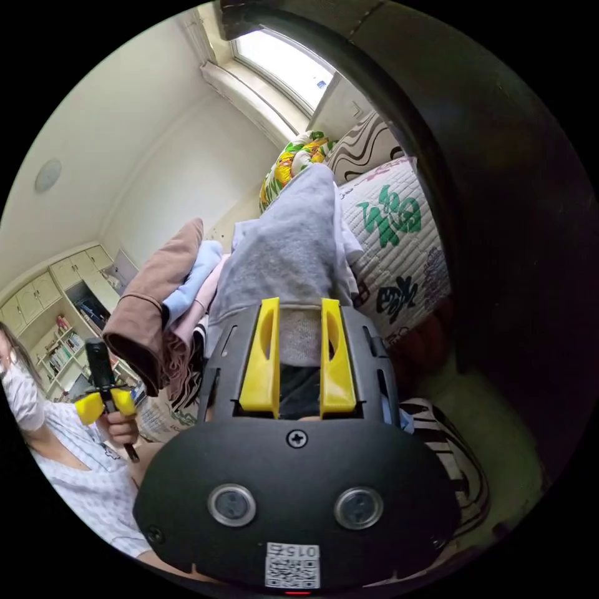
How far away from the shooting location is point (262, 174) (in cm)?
226.2

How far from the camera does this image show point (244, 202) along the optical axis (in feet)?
7.980

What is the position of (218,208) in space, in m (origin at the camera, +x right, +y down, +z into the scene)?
(-1.345, -1.543, 2.436)

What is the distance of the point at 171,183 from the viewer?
2.079 metres

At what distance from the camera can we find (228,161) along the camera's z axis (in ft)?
6.865

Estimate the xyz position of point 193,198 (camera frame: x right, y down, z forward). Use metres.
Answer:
(-1.780, -1.742, 2.296)

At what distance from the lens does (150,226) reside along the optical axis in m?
2.333

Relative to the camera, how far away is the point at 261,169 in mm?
2225

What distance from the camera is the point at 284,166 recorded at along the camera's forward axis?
1.040 m

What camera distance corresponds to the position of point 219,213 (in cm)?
247.1

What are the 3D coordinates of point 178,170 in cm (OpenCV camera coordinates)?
(-204.1, -223.2, 198.9)

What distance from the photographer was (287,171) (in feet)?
3.450
